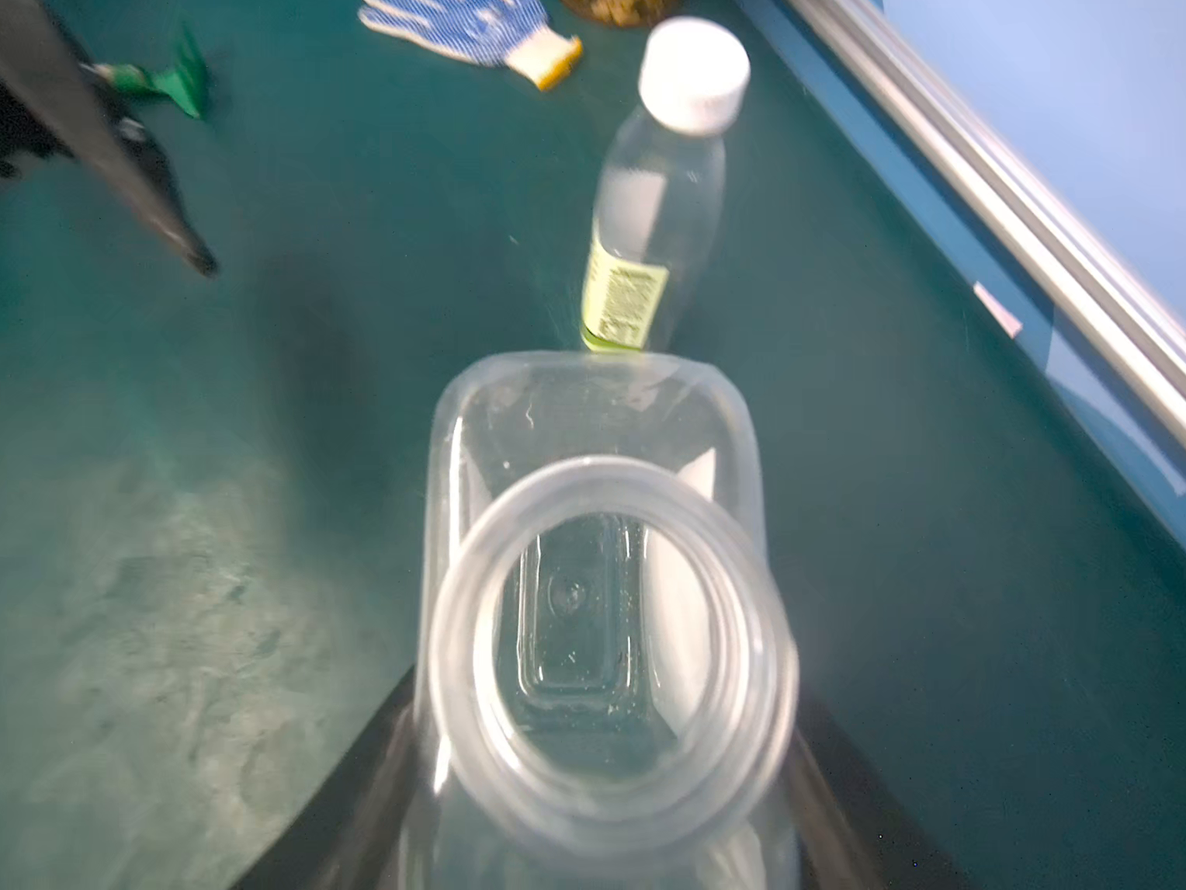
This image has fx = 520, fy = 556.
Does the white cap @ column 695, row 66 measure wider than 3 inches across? No
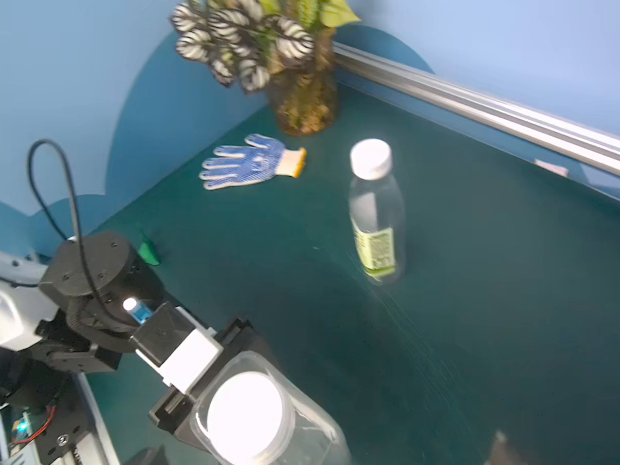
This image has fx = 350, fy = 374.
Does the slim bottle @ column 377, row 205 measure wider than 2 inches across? Yes
